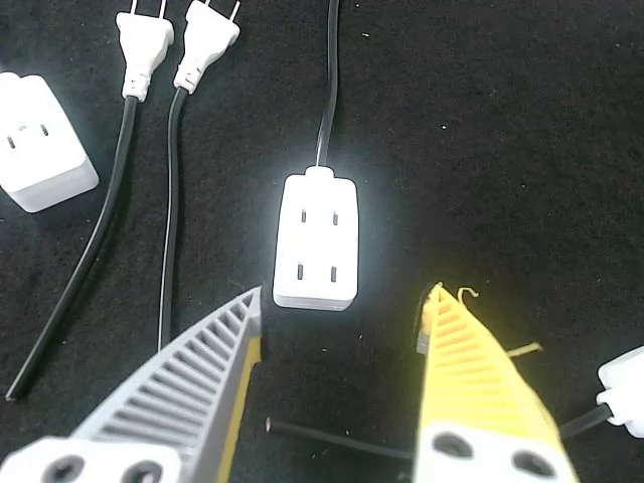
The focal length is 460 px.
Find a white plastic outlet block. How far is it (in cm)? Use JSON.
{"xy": [316, 259], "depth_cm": 16.4}
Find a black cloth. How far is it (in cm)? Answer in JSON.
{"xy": [488, 140], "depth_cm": 23.2}
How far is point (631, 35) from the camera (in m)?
0.281
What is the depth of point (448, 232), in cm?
20.4
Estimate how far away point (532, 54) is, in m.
0.264
